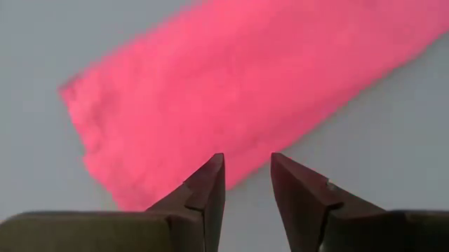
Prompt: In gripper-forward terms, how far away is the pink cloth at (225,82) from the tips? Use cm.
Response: 7.8

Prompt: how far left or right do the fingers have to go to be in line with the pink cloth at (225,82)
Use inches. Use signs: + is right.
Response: -0.4

